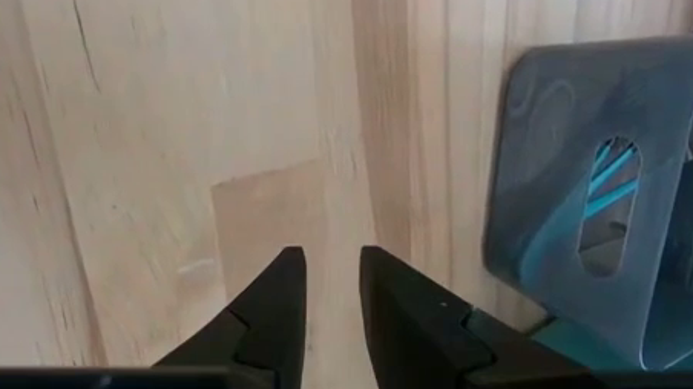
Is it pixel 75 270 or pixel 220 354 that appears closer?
pixel 220 354

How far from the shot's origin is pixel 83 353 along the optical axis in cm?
15.9

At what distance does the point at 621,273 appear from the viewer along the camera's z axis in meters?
0.21

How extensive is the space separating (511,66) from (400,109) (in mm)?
72

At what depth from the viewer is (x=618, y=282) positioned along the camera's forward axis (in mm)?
209

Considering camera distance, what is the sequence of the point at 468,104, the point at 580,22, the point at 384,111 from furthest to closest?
1. the point at 580,22
2. the point at 468,104
3. the point at 384,111

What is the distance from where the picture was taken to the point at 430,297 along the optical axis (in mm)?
82

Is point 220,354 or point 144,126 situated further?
point 144,126

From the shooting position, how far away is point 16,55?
126 mm

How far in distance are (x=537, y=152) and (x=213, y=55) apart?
153 mm

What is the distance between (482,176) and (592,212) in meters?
0.06

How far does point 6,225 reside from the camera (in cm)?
13.6

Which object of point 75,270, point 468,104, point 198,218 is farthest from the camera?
point 468,104

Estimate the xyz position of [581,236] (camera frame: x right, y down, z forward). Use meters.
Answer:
(0.098, 0.018, 0.221)

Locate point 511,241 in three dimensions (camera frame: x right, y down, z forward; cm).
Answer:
(8.0, 2.3, 25.6)

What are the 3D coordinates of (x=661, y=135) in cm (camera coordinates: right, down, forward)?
(11.2, -2.1, 19.0)

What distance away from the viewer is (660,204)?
0.19 meters

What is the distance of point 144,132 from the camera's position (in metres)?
0.15

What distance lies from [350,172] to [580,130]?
98 millimetres

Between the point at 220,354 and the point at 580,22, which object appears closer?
the point at 220,354

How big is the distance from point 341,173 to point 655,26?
0.24 m

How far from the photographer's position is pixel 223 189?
174mm

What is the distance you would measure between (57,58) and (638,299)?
22.0 centimetres
